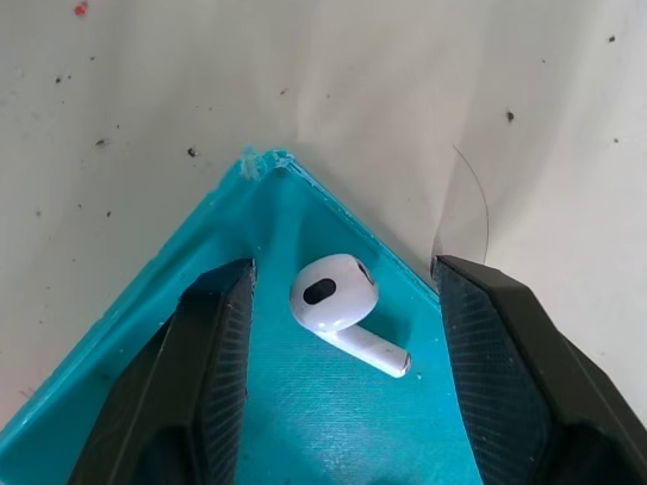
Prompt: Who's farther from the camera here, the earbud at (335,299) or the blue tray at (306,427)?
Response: The blue tray.

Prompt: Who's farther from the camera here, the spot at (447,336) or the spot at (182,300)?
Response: The spot at (447,336).

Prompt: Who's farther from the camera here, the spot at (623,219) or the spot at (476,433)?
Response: The spot at (623,219).

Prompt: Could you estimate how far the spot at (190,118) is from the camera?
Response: 3.8 inches.

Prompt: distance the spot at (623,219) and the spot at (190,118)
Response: 4.0 inches.

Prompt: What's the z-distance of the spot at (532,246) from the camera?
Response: 4.3 inches.

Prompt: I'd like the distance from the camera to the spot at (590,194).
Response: 4.3 inches.

